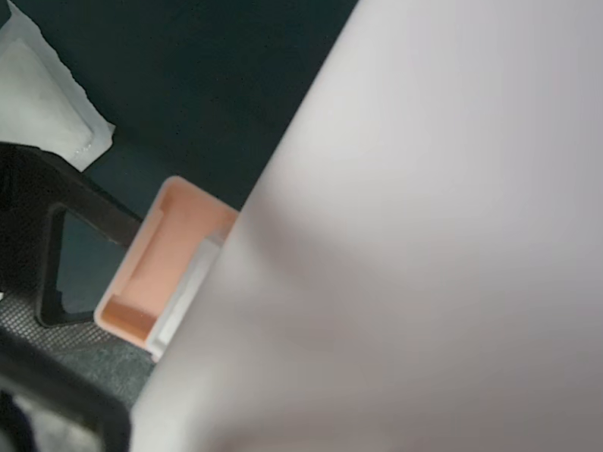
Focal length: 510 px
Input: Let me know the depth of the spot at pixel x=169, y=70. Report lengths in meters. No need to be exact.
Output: Maybe 0.28 m.
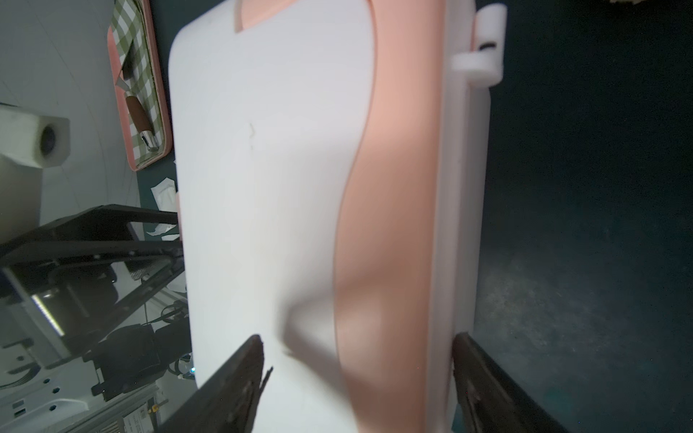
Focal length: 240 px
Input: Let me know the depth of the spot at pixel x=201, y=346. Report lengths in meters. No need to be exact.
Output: Maybe 0.14 m.
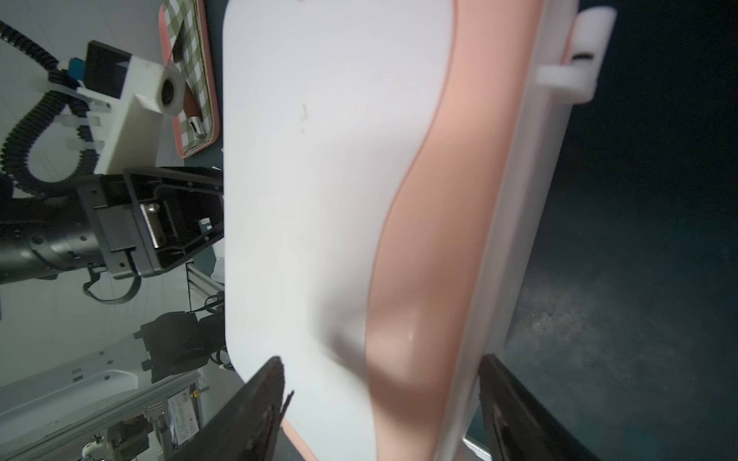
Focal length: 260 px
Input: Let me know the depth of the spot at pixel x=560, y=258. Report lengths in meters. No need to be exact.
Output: Maybe 0.19 m.
